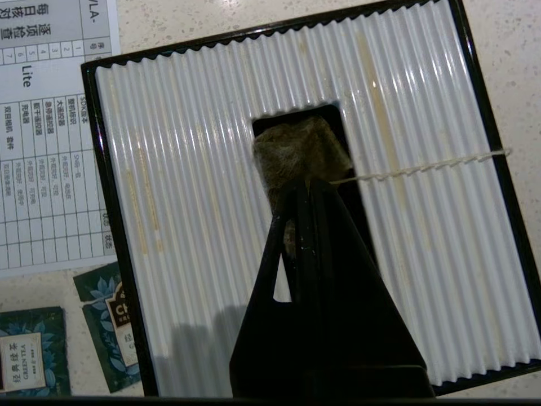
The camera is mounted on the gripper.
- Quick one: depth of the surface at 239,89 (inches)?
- About 5.0 in.
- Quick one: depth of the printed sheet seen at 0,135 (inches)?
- About 11.0 in.
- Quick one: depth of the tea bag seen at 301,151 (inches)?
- About 4.7 in.
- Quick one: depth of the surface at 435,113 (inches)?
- About 5.0 in.
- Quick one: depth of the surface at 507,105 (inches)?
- About 11.2 in.
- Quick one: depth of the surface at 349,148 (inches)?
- About 5.0 in.
